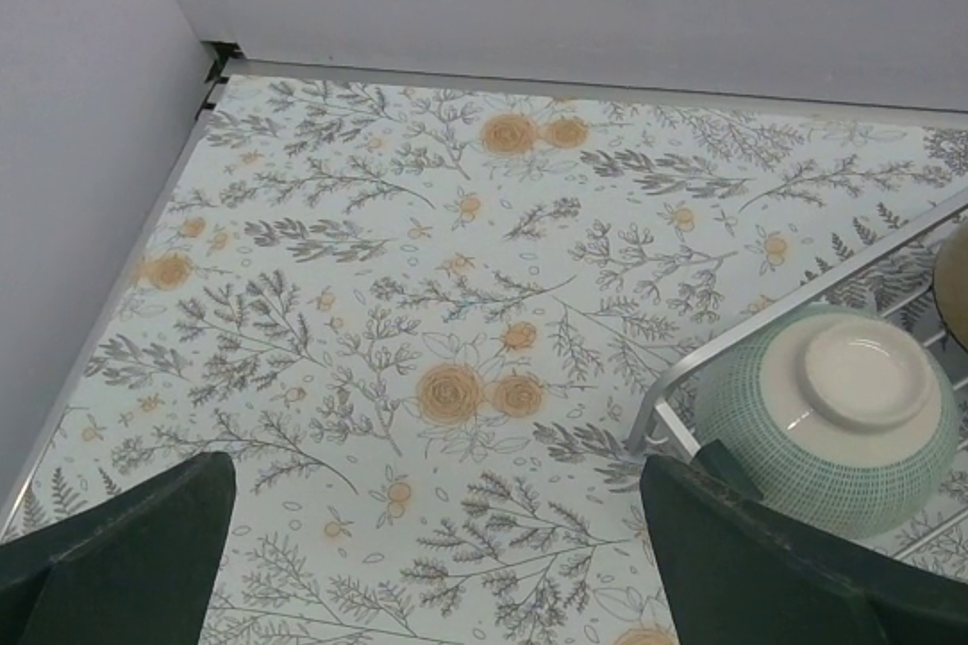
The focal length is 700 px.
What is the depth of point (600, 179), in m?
0.467
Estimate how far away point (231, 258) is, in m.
0.484
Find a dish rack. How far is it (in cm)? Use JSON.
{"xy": [658, 417], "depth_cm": 32.3}
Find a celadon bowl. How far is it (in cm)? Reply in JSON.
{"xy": [833, 406], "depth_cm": 27.6}
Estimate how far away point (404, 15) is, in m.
0.518
